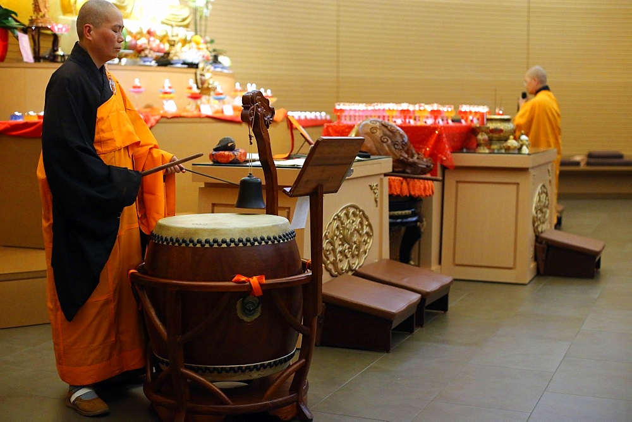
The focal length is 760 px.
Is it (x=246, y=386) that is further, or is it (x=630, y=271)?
(x=630, y=271)

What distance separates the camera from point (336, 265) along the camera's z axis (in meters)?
3.89

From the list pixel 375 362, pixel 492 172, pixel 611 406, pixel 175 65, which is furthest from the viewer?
pixel 175 65

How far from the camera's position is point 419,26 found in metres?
10.5

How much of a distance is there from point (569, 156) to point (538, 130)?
3.51m

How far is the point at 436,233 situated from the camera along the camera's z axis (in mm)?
5277

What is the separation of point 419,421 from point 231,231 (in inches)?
38.5

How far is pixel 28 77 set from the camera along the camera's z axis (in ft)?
18.1

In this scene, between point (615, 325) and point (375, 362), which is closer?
point (375, 362)

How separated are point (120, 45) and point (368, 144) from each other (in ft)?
6.88

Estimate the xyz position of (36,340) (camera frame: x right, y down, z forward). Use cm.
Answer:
(-136, 63, 372)

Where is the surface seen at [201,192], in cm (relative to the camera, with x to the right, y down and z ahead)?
(-56, -9, 371)

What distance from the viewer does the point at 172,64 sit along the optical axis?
6980 millimetres

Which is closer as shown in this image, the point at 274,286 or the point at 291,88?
the point at 274,286

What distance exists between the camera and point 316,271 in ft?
8.54

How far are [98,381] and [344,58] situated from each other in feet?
26.4

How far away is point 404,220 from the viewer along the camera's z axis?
4.69 metres

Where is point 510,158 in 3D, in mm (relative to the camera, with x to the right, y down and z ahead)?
(1296, -351, 5059)

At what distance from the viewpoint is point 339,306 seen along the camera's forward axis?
3617 mm

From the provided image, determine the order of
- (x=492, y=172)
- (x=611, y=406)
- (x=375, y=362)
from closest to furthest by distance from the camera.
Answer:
(x=611, y=406) < (x=375, y=362) < (x=492, y=172)

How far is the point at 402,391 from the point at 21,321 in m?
2.10

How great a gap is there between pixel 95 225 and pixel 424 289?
75.8 inches

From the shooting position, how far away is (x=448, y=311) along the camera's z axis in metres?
4.38
